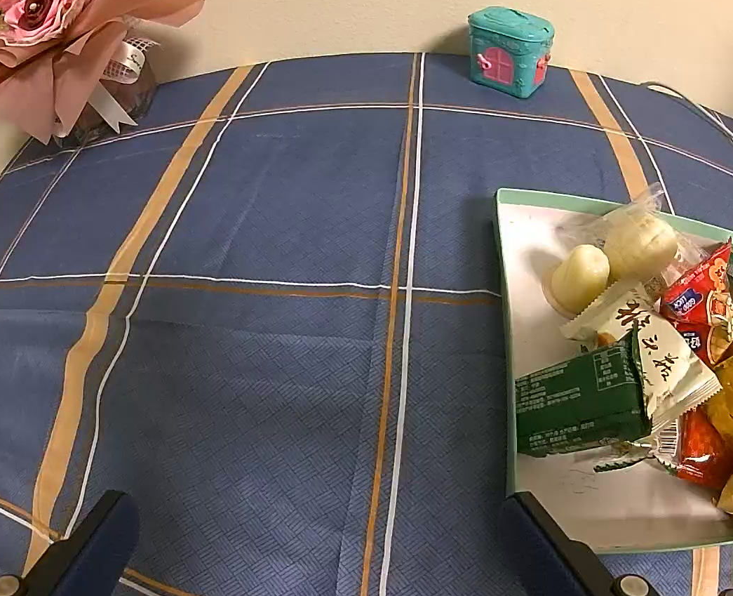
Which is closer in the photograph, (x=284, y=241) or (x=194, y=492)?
(x=194, y=492)

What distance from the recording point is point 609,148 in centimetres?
35.8

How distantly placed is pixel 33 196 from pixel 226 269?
361 mm

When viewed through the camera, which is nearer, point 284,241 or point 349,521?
point 349,521

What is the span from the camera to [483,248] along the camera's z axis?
29.3 centimetres

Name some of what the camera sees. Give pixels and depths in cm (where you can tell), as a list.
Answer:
- pink bouquet (52, 31)
- teal house-shaped tin (508, 52): 37.7 cm
- green box (574, 399): 18.4 cm

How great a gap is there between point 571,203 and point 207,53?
501mm

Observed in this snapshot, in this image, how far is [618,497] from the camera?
0.190 m

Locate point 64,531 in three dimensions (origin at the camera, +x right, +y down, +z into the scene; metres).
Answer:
(-0.191, 0.142, 0.194)

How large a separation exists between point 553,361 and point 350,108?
312 millimetres

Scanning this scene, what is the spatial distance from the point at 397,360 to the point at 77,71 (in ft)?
1.456

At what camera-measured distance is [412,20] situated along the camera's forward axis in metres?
0.457

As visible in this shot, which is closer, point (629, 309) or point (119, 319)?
point (629, 309)

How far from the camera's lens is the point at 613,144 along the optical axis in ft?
1.185

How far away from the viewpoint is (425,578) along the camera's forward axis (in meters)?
0.177

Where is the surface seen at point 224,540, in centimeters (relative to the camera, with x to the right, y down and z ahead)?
(-7.4, 12.7, 19.3)

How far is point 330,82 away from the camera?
45.2 cm

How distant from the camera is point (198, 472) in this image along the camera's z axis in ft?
0.708
